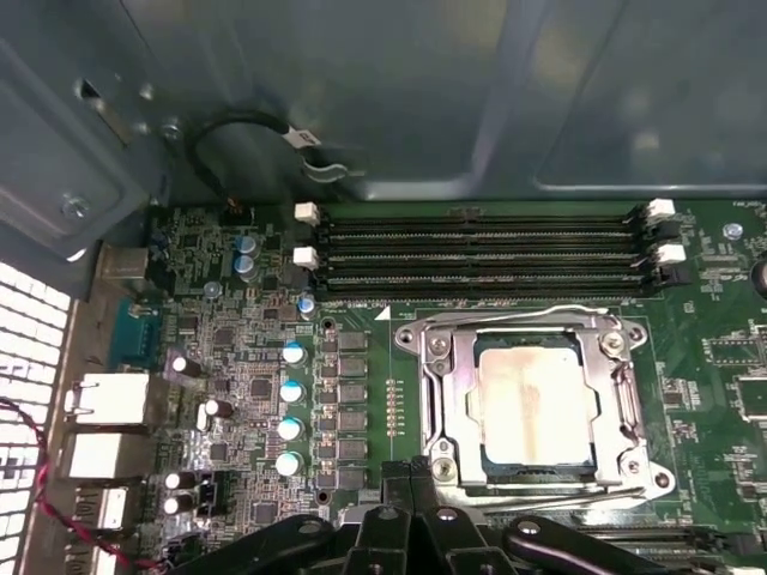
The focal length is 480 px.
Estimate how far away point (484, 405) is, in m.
0.179
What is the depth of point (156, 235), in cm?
20.6
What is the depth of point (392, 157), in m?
0.192
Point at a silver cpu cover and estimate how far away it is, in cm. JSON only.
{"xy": [531, 424], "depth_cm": 17.5}
